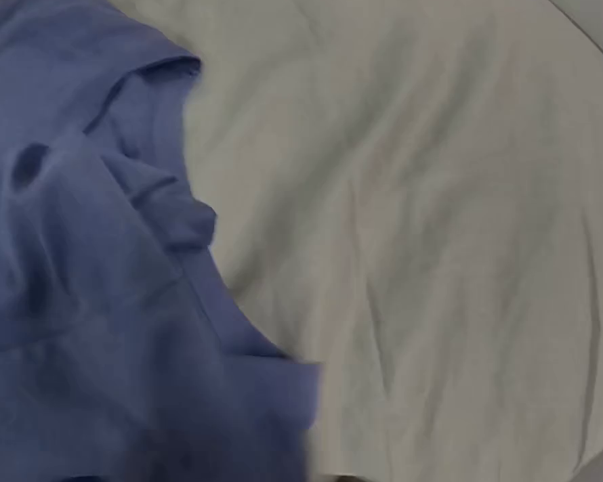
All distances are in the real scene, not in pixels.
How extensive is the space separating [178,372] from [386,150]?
5.58 inches

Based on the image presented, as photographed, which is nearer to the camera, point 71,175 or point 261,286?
point 261,286

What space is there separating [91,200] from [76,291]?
52mm

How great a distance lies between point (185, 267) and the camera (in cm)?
17.6

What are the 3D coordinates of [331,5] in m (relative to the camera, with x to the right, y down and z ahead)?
(0.031, -0.176, 0.261)

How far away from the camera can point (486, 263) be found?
0.16 metres

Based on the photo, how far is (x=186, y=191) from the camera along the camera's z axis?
167 millimetres

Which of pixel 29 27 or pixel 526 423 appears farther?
pixel 29 27

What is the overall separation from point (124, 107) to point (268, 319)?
0.14 meters

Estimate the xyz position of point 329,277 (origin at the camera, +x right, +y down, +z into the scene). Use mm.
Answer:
(11, 14, 148)

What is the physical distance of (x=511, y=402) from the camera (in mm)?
133

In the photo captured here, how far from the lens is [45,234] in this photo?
182 mm

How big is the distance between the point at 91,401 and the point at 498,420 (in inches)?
7.01

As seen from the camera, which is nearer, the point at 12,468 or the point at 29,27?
the point at 12,468

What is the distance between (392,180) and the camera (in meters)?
0.17

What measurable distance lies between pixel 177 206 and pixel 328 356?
100 millimetres

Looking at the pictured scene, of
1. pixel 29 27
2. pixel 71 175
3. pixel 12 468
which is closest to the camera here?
pixel 12 468

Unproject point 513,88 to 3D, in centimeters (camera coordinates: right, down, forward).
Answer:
(14.7, -10.8, 23.3)

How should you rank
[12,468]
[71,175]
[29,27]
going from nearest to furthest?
[12,468] < [71,175] < [29,27]

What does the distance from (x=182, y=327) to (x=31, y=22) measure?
291 mm

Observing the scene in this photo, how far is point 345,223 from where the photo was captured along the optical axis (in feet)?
0.53

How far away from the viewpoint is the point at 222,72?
0.684 feet

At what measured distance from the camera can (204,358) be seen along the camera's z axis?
0.517 ft
